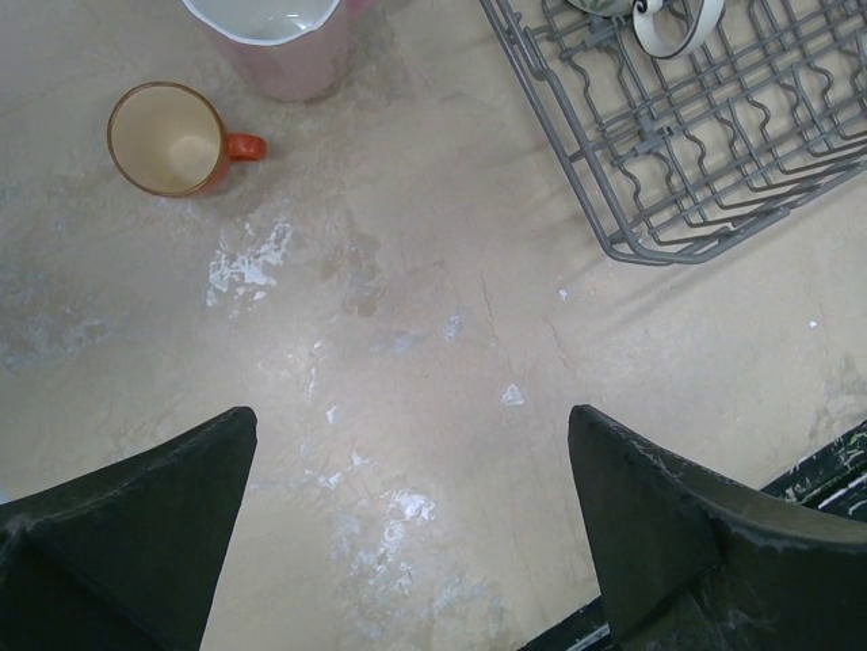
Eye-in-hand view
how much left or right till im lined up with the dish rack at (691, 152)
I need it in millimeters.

right: 200 mm

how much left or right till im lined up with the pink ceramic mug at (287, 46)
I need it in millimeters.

left: 65 mm

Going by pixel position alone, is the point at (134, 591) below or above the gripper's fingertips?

below

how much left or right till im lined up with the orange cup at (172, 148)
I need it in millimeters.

left: 171 mm

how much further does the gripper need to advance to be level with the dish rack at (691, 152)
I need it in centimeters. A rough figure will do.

about 28 cm

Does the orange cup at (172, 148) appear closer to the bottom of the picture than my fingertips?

no

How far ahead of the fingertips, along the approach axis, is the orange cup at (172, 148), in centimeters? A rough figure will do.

about 25 cm

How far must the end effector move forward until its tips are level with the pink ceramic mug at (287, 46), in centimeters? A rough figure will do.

about 19 cm

